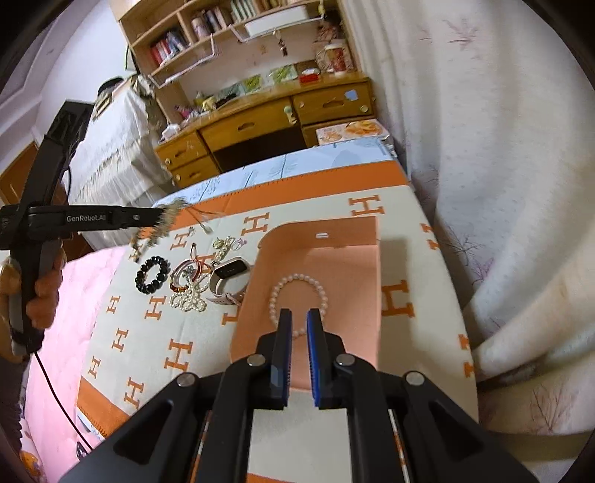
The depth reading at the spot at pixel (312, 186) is 38 cm.
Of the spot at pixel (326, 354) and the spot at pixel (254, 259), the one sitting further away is the spot at pixel (254, 259).
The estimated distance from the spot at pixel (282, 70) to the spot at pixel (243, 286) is 145 cm.
